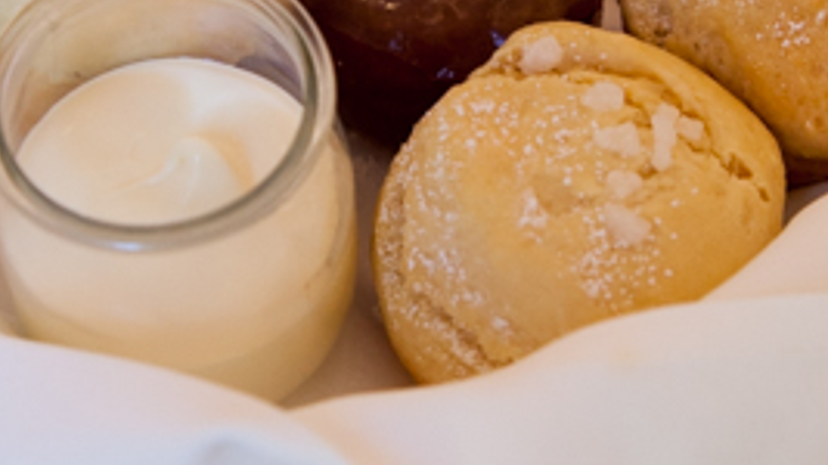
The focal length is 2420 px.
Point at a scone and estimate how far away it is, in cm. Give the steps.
Position in the image: (565, 199)
Edge pixels: (376, 286), (752, 116)
Apparent size = sqrt((752 - 376)^2 + (286 - 116)^2) = 413 px
Actual size ≈ 6.4 cm
Depth = focal length * actual size / apparent size = 2420 * 6.4 / 413 = 37.5 cm
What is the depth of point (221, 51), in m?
0.400
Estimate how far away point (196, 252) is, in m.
0.361
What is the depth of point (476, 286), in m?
0.376
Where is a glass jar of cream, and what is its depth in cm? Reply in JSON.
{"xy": [172, 172], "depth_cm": 37.3}
